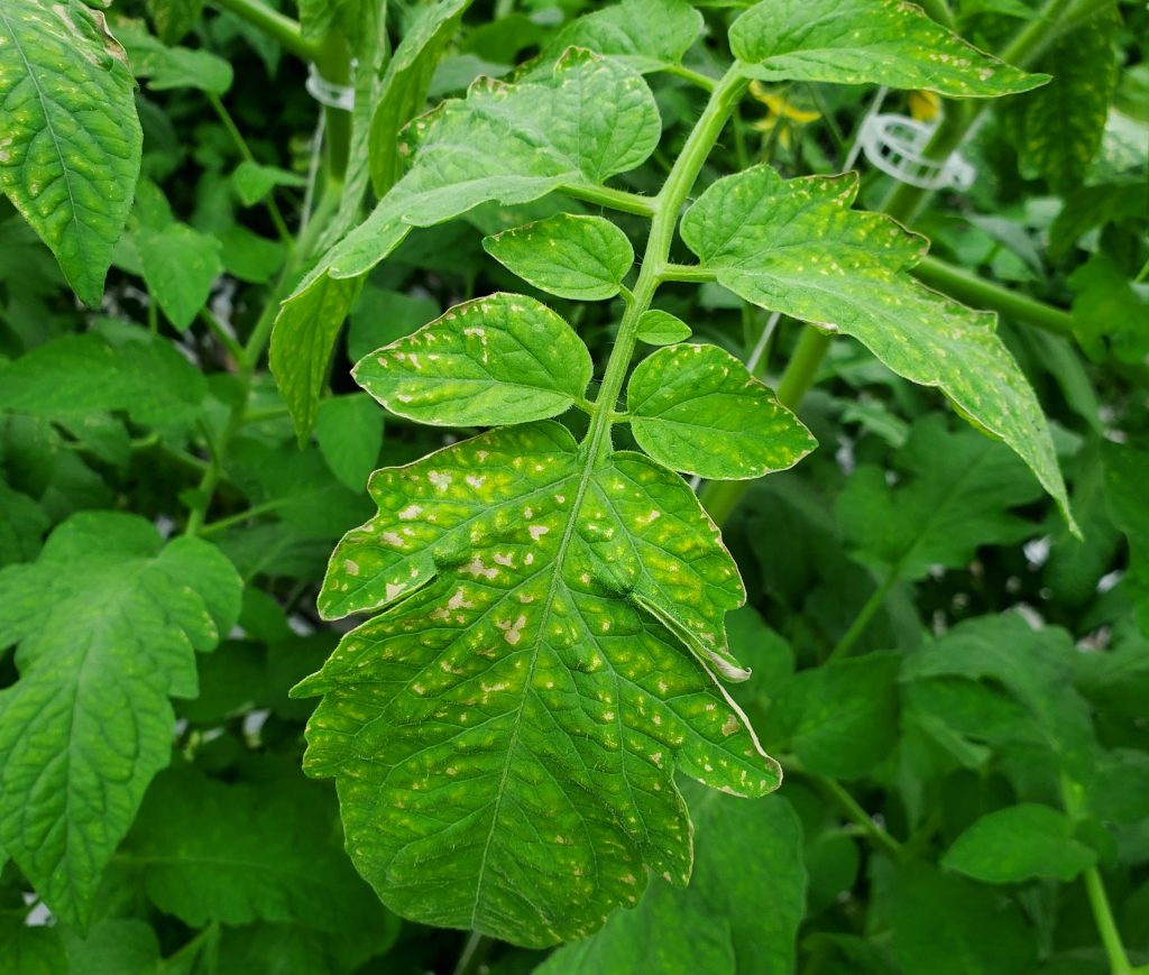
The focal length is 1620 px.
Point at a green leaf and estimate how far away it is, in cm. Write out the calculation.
Position in the image: (527, 683)
Edges: (499, 936), (555, 426)
Size in pixels = sqrt((555 - 499)^2 + (936 - 426)^2) = 513 px
Actual size ≈ 9.5 cm
Depth = focal length * actual size / size in pixels = 1620 * 9.5 / 513 = 30.0 cm
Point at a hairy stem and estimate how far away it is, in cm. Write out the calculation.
Position in the image: (660, 249)
Edges: (590, 456), (735, 63)
Size in pixels = sqrt((735 - 590)^2 + (456 - 63)^2) = 419 px
Actual size ≈ 8.4 cm
Depth = focal length * actual size / size in pixels = 1620 * 8.4 / 419 = 32.5 cm
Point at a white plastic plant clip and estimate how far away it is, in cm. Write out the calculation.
Position in the image: (909, 156)
Edges: (862, 127), (972, 185)
Size in pixels = sqrt((972 - 862)^2 + (185 - 127)^2) = 124 px
Actual size ≈ 3.5 cm
Depth = focal length * actual size / size in pixels = 1620 * 3.5 / 124 = 45.7 cm
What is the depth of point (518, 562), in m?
0.298
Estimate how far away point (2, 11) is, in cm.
29.9
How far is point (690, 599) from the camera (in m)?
0.297
